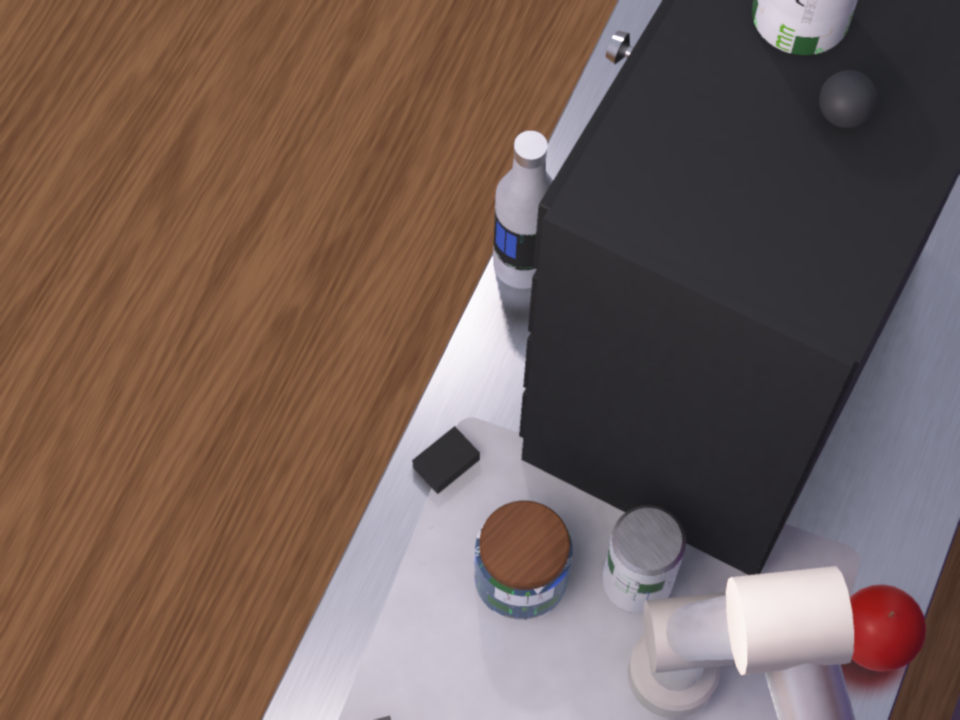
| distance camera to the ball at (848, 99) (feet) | 5 |
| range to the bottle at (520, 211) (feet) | 6 |
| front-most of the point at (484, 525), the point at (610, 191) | point at (610, 191) |
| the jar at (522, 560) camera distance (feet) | 6 |
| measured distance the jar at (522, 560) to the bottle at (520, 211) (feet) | 1 |
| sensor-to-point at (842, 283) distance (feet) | 5 |
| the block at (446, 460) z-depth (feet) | 6 |
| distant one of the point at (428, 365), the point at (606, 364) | point at (428, 365) |
